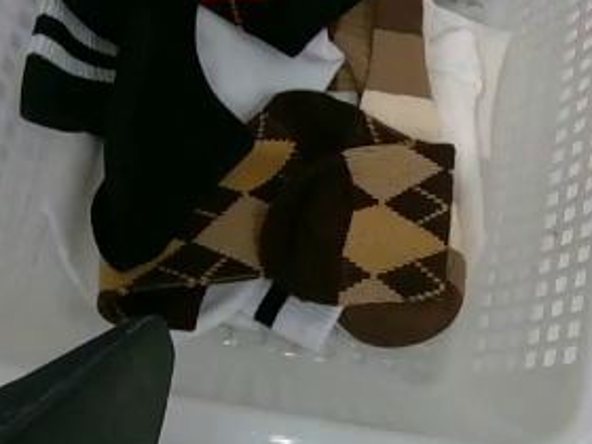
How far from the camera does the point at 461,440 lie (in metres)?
0.29

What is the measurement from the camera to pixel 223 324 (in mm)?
374

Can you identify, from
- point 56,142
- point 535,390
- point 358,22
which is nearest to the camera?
point 535,390

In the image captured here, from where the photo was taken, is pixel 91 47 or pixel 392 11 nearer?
pixel 91 47

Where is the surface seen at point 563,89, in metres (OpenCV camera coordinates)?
(0.123, -0.061, 0.369)

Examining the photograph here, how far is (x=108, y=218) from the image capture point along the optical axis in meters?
0.34

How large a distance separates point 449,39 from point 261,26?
9.4 centimetres

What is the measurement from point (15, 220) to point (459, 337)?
0.20 m

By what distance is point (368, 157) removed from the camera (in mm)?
380

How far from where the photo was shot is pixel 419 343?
0.38 meters

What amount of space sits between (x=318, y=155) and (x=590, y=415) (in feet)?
0.55

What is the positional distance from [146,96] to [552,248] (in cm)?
17.9

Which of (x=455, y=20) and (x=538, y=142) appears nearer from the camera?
(x=538, y=142)

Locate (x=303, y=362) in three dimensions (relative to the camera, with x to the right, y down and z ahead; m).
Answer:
(0.004, 0.065, 0.383)

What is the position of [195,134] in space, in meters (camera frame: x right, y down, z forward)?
(-0.043, -0.038, 0.369)

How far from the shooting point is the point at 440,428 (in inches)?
12.43

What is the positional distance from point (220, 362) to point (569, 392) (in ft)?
0.49

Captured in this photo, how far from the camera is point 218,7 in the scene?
402 mm

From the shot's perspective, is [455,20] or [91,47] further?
[455,20]

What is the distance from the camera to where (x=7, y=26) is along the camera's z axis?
1.087ft

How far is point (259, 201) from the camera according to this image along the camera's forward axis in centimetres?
37.8

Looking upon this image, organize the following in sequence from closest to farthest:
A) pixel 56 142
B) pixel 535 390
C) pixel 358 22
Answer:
pixel 535 390
pixel 56 142
pixel 358 22

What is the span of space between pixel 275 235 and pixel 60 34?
121 millimetres
